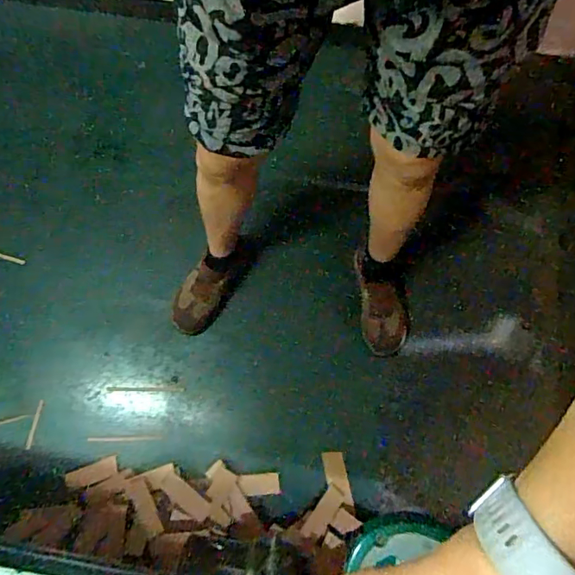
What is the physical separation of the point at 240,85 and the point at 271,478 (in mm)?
800

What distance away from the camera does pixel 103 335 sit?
115.8 cm

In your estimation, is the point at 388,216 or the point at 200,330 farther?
the point at 200,330

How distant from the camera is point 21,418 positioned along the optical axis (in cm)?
106.8

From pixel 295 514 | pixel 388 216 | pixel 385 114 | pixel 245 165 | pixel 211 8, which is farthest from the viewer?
pixel 295 514

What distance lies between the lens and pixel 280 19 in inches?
18.98

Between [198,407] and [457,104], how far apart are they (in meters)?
0.791

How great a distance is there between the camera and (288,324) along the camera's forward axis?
1.152m

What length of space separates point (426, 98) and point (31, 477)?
1.018 metres

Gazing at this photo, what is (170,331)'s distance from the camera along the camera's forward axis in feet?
3.745

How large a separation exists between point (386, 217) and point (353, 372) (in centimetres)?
37.6

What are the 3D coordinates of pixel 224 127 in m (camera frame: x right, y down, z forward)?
(-0.083, -0.211, 0.647)

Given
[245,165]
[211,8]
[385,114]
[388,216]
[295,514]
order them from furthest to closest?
[295,514] > [388,216] > [245,165] > [385,114] > [211,8]

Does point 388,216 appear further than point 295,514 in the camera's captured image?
No

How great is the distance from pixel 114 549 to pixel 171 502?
129 mm

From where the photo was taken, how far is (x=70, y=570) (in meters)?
0.946

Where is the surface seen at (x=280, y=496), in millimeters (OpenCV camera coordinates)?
(-15, 430, 1048)

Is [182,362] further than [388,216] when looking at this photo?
Yes

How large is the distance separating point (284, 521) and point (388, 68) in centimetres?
86.5

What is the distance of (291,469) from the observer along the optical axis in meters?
1.071

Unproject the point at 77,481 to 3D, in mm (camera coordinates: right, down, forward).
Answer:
(-433, 398, 1040)

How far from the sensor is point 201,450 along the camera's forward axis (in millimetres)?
1070

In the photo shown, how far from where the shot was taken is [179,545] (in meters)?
0.977
